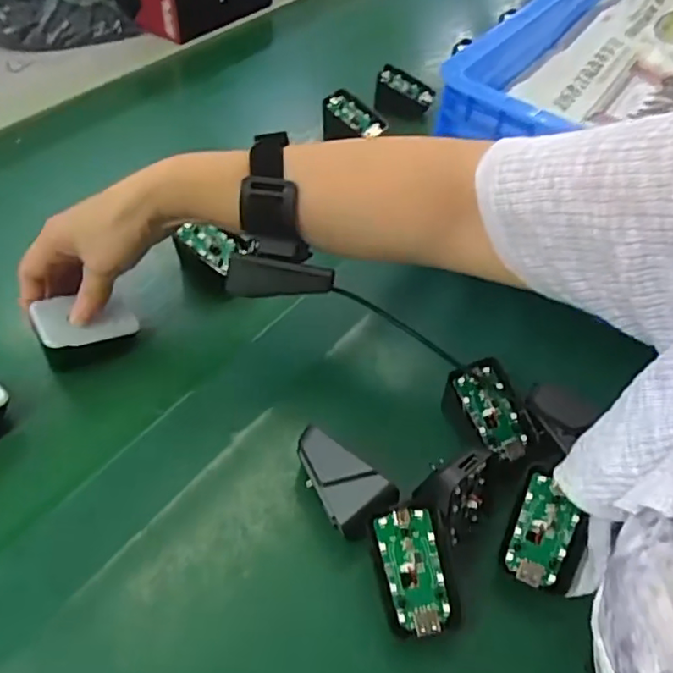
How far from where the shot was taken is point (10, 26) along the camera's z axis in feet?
2.22

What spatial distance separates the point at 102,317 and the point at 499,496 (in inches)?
11.67

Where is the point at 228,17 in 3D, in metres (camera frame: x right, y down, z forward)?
(-0.144, -0.425, 0.774)

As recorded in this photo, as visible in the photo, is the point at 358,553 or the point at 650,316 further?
the point at 358,553

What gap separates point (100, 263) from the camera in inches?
14.47

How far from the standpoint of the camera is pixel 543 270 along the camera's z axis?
0.31 meters

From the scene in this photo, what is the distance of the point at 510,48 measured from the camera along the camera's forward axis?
0.50 metres

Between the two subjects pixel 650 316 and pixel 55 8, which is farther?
pixel 55 8

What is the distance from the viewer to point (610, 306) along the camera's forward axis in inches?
11.79

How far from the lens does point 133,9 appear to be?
2.451 feet

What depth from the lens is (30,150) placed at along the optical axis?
1.886 ft

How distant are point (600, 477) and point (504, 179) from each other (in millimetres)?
159

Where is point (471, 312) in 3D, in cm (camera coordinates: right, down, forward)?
(10.0, -1.7, 43.8)

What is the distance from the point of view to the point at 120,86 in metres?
0.64

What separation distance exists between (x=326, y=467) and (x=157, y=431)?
0.424 feet

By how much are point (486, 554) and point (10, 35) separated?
758mm

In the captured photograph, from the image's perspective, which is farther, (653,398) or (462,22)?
(462,22)

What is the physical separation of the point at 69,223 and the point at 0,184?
0.28 metres

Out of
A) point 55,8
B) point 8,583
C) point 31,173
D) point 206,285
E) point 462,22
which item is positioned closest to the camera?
point 8,583

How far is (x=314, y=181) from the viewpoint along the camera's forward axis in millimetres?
345

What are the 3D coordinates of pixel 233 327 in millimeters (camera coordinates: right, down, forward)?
(-84, -7, 464)

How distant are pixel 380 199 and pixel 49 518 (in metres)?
0.28

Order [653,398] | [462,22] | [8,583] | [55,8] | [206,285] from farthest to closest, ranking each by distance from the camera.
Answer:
1. [462,22]
2. [55,8]
3. [206,285]
4. [8,583]
5. [653,398]
